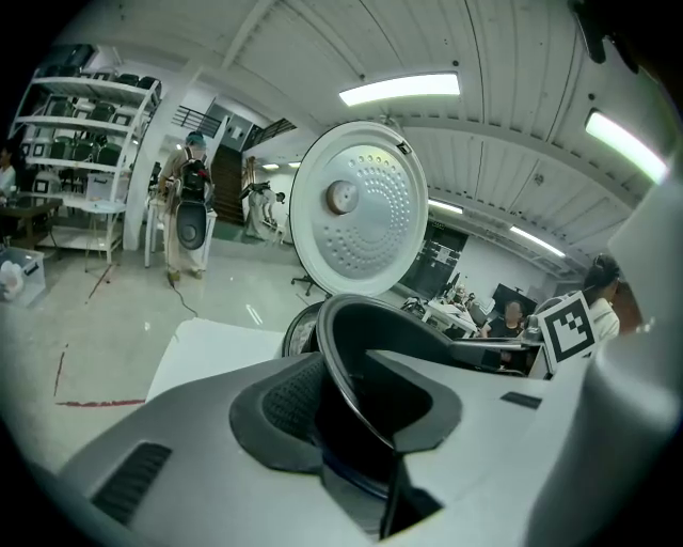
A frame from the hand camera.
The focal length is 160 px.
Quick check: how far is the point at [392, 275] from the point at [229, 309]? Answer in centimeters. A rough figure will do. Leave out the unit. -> 171
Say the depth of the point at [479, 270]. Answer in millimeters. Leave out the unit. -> 3604
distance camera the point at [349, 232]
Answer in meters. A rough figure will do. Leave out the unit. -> 0.22
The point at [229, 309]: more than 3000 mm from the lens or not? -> nope
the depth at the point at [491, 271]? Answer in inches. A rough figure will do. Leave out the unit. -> 135
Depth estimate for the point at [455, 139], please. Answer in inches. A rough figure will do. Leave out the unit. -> 60
